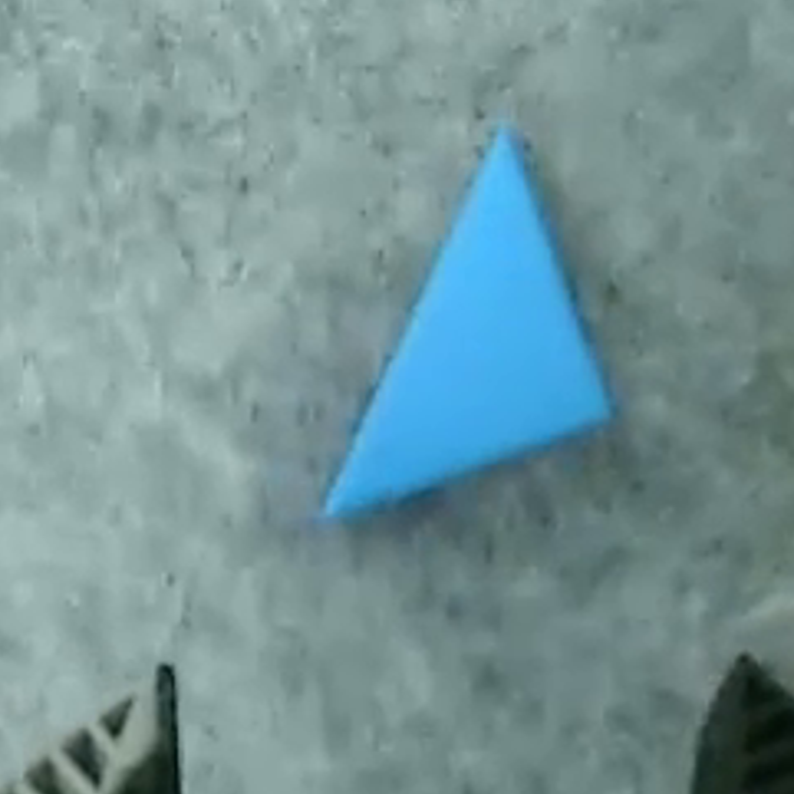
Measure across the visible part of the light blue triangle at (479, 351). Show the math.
Actual size ≈ 2.4 cm
Opposite edges: (409, 319), (607, 411)
Size in the image = √((607 - 409)² + (411 - 319)²) = 218 px
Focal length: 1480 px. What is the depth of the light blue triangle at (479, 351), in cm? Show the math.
Distance = focal length × actual size / size in the image = 1480 × 2.4 / 218 = 16.3 cm
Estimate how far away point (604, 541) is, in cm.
17.0
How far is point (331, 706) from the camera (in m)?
0.17
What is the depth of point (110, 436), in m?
0.17
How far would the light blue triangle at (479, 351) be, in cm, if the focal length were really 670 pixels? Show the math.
Distance = focal length × actual size / size in the image = 670 × 2.4 / 218 = 7.4 cm
